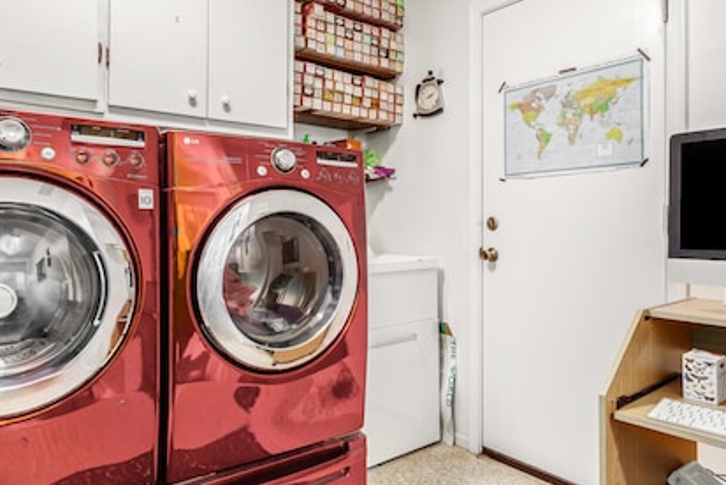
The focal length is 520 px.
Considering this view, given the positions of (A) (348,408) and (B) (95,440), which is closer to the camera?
(B) (95,440)

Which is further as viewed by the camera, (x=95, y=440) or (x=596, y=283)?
(x=596, y=283)

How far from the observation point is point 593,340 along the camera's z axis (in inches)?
80.9

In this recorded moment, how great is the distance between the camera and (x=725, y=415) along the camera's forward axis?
1.25 metres

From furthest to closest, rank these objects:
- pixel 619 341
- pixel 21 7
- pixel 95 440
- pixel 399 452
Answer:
1. pixel 399 452
2. pixel 619 341
3. pixel 21 7
4. pixel 95 440

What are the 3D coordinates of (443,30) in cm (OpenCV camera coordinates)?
(40, -106, 257)

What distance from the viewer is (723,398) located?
1.37 metres

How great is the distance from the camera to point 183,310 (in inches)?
54.3

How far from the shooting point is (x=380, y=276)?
231 cm

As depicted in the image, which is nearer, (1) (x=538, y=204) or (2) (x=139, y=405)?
(2) (x=139, y=405)

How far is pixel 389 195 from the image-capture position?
2.91m

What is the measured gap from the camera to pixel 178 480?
1409 mm

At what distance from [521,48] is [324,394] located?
1661mm

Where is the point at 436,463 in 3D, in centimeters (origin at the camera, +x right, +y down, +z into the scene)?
(33, 100, 239)

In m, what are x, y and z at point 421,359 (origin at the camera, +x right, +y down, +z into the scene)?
(0.27, 0.55, 2.48)

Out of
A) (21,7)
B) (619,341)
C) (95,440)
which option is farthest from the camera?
(619,341)

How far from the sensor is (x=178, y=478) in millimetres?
1407

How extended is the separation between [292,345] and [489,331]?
116 centimetres

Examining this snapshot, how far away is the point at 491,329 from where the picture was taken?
242 centimetres

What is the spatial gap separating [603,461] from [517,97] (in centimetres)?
153

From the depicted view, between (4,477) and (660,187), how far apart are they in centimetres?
209

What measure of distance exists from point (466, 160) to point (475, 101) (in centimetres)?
28

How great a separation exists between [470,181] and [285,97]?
934mm
